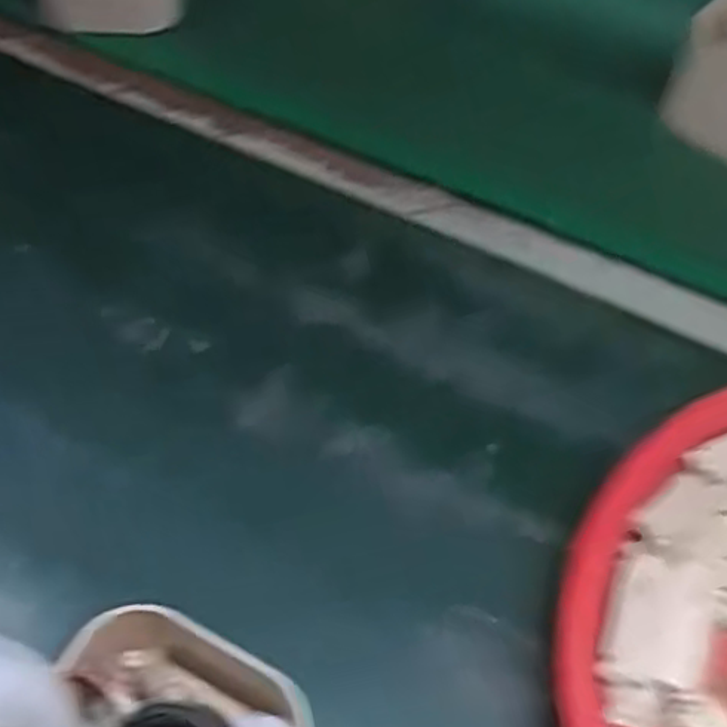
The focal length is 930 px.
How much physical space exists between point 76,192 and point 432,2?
28.2 centimetres

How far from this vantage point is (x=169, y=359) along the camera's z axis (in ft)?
1.467

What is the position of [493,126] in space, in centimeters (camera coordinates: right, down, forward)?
(8.9, -16.4, 66.9)

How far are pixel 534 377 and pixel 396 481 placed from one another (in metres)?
0.091

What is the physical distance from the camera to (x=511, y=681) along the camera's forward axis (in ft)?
1.221

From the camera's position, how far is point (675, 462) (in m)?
0.409

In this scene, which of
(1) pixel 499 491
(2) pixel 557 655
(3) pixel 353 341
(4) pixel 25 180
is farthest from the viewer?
(4) pixel 25 180

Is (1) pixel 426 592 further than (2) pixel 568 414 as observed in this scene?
No

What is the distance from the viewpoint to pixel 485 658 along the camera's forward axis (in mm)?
376

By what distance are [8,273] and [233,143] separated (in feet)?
0.474

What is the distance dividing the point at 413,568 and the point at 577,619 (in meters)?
0.069

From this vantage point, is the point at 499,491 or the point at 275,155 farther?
the point at 275,155

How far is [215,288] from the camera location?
469mm

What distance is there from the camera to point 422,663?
0.376 m

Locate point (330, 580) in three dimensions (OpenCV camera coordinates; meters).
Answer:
(-0.014, 0.094, 0.396)

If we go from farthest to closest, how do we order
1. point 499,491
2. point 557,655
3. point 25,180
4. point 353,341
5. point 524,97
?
1. point 524,97
2. point 25,180
3. point 353,341
4. point 499,491
5. point 557,655

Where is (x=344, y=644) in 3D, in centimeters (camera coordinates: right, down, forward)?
(-0.8, 11.8, 38.3)

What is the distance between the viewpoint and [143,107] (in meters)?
0.535

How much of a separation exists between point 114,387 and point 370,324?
0.423ft

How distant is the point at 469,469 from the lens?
16.51 inches

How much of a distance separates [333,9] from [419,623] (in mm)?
407

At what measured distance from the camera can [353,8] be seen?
61.1cm
